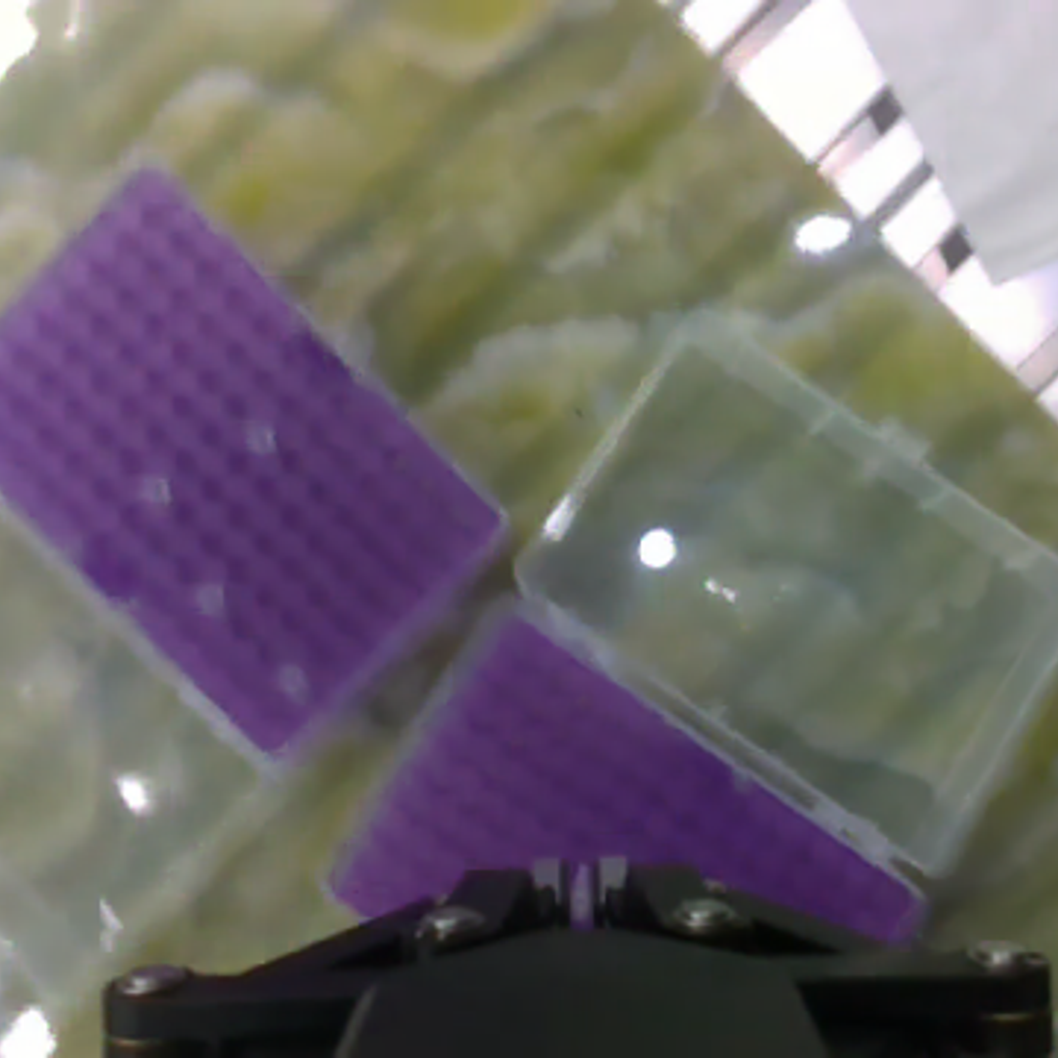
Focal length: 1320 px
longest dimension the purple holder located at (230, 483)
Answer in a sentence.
The longest side of the purple holder located at (230, 483) is approximately 12.3cm.
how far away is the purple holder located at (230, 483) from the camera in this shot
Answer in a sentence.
The distance from the camera to the purple holder located at (230, 483) is 31.8cm.
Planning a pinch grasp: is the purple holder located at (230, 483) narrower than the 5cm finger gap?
nope
